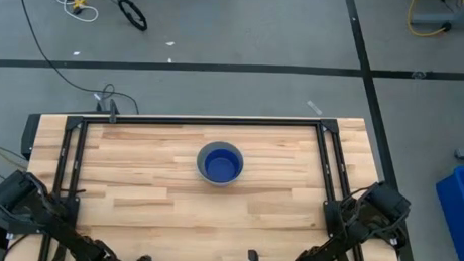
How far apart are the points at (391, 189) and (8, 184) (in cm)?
78.9
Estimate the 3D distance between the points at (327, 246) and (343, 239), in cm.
5.0
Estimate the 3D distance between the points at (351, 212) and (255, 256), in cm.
29.0
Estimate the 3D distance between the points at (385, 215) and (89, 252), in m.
0.67
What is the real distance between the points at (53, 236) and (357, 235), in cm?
64.9
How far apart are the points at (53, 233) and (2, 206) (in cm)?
11.6
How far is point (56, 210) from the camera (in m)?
0.90
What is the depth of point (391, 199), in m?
0.65
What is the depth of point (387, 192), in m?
0.66
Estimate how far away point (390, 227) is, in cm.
65.3
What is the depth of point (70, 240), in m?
0.74
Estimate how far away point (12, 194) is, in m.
0.66
